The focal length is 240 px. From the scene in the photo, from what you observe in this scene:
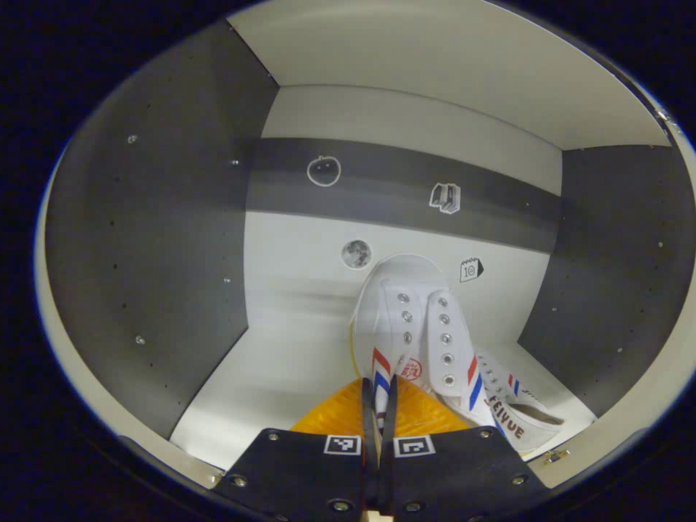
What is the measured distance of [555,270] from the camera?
11.48 inches

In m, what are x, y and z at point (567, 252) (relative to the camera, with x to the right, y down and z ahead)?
(0.374, -0.018, 0.264)

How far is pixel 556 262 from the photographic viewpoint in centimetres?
29.1

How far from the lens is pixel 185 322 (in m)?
0.184

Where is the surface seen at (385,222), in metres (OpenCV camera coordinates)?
(0.050, -0.060, 0.305)

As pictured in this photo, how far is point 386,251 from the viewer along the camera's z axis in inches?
12.56

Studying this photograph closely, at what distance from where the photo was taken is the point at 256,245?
1.061 ft

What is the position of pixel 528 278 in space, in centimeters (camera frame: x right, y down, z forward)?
(32.2, 3.5, 32.4)

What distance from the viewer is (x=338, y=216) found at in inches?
12.04

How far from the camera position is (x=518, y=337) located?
367mm

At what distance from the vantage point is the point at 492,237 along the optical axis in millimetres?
305

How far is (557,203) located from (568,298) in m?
0.196

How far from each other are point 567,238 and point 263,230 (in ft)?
1.646

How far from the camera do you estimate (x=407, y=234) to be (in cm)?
31.1
